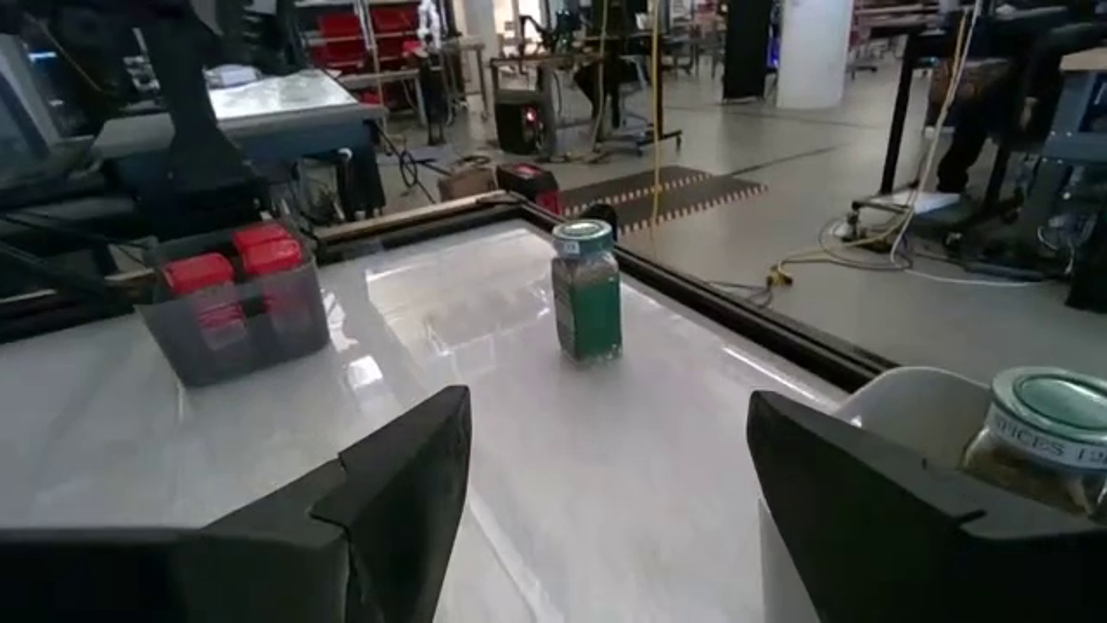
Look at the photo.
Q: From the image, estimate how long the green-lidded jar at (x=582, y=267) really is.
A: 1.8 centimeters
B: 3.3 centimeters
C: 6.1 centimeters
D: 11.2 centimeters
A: D
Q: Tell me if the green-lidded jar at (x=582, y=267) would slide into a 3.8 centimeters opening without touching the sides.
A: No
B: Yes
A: A
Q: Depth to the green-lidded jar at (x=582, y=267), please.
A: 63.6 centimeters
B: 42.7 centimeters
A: B
